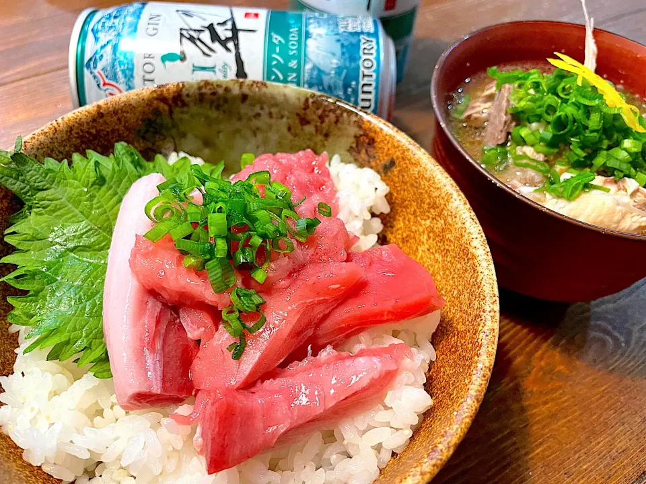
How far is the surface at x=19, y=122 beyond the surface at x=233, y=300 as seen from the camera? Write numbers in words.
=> Seven inches.
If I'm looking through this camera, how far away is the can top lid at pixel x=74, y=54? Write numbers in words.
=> Fourteen inches.
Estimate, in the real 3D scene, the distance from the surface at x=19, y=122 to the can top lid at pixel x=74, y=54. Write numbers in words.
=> Four inches.
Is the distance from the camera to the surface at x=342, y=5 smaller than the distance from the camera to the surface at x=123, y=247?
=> Nope.
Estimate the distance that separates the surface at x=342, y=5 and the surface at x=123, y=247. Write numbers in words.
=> Eight inches.
